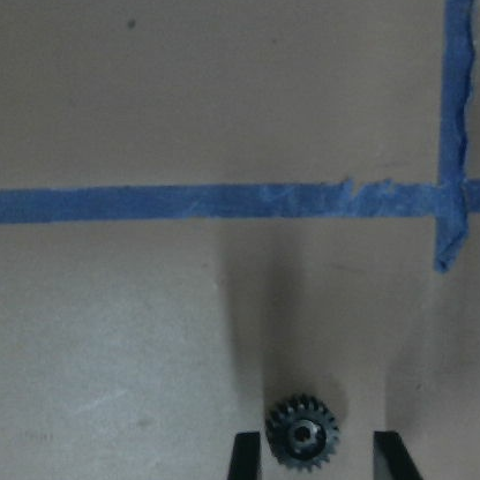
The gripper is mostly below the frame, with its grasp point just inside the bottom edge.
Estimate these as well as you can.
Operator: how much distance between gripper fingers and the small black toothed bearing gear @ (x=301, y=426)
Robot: 0.5 inches
